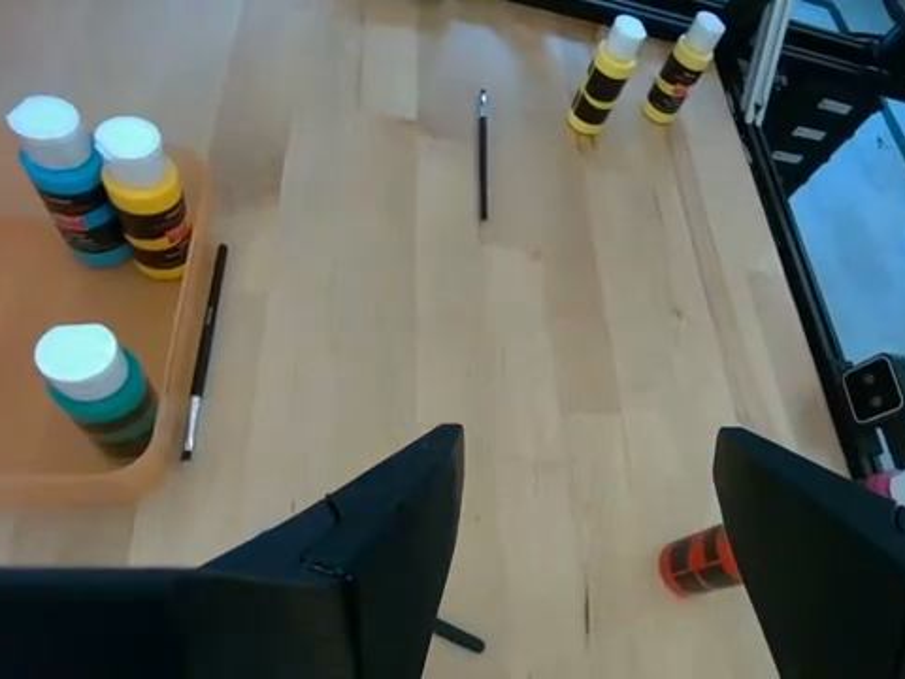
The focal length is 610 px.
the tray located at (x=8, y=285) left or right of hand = left
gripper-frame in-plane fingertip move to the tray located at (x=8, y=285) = left: 30.1 centimeters / down: 2.8 centimeters
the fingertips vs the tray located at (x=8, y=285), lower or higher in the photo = lower
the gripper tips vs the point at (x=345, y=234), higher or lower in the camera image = lower
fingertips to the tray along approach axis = 22.8 centimeters
